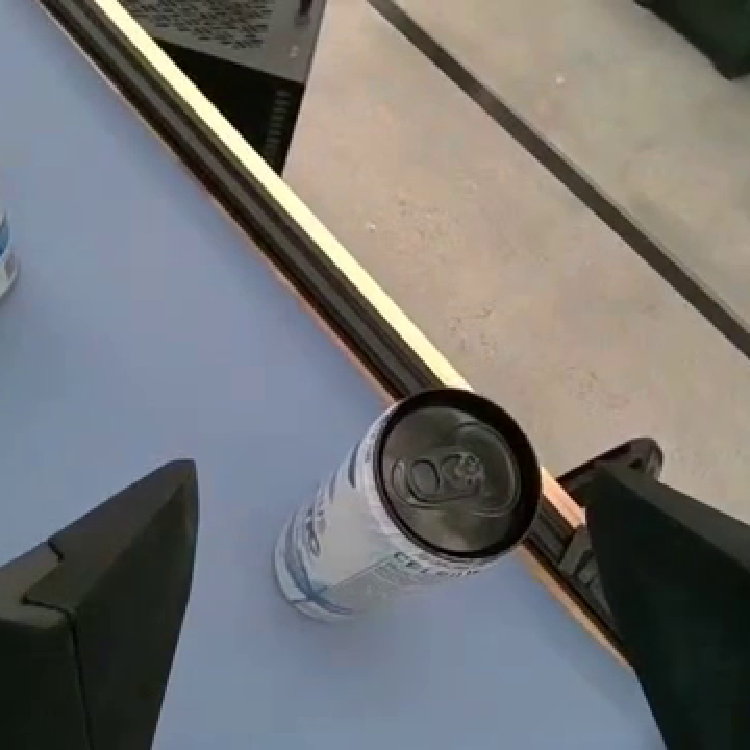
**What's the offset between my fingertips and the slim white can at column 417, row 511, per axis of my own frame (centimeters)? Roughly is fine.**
1 right; 5 down; 7 forward

